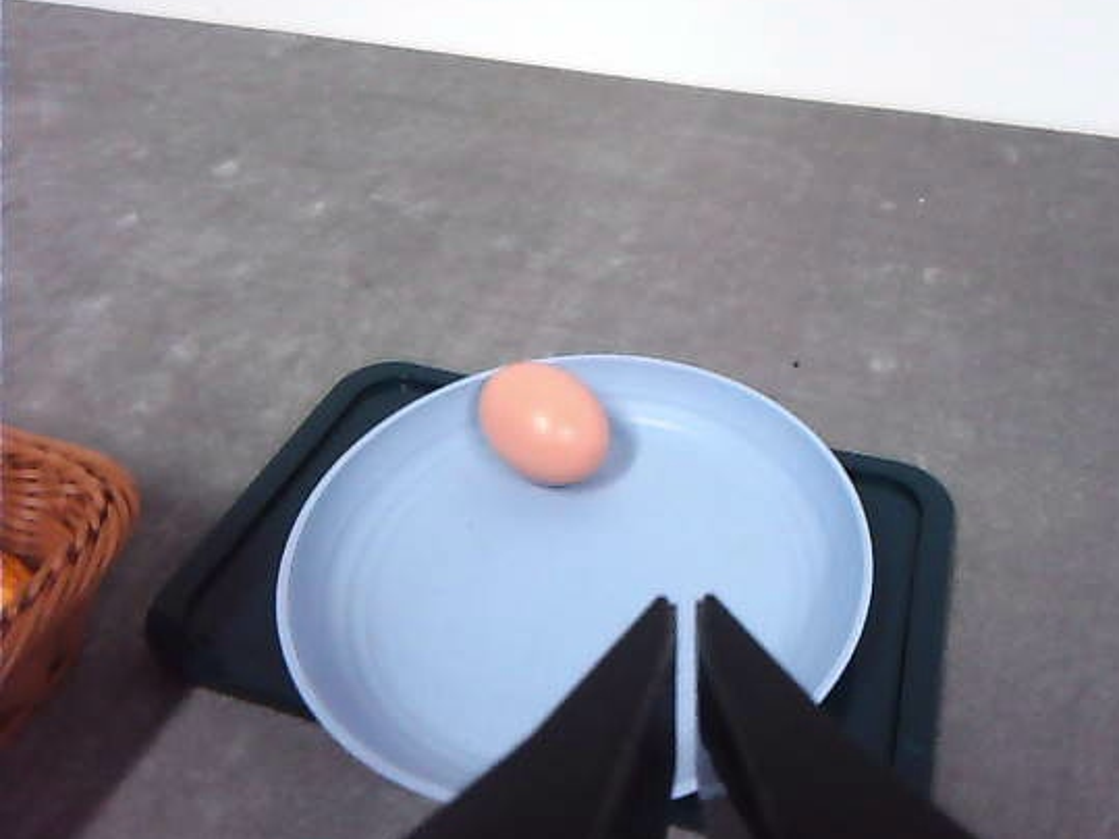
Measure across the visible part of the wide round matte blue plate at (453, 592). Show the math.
Physical size ≈ 19.3 cm
Opposite edges: (278, 584), (871, 569)
Apparent size = √((871 − 278)² + (584 − 569)²) = 593 px
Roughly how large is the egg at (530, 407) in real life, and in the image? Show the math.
Physical size ≈ 5.4 cm
Opposite edges: (495, 372), (594, 472)
Apparent size = √((594 − 495)² + (472 − 372)²) = 141 px
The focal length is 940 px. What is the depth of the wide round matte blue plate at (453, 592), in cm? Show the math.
Distance = focal length × physical size ÷ apparent size = 940 × 19.3 ÷ 593 = 30.6 cm
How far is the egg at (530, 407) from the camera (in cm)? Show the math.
Distance = focal length × physical size ÷ apparent size = 940 × 5.4 ÷ 141 = 36.0 cm
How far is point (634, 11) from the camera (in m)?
0.653
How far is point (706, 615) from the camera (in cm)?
11.9
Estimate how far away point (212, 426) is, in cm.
40.4
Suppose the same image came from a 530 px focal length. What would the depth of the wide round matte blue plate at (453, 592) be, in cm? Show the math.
Distance = focal length × physical size ÷ apparent size = 530 × 19.3 ÷ 593 = 17.2 cm
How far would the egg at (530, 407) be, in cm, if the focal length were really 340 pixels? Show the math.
Distance = focal length × physical size ÷ apparent size = 340 × 5.4 ÷ 141 = 13.0 cm
